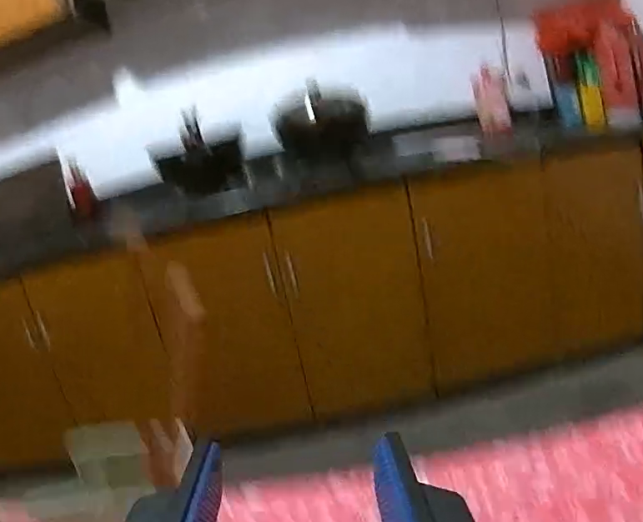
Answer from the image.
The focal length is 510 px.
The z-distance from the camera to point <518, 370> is 154 cm.
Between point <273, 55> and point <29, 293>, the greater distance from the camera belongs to point <273, 55>.
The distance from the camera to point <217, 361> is 145 cm.
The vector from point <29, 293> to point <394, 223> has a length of 107 cm.
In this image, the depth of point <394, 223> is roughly 138 cm.
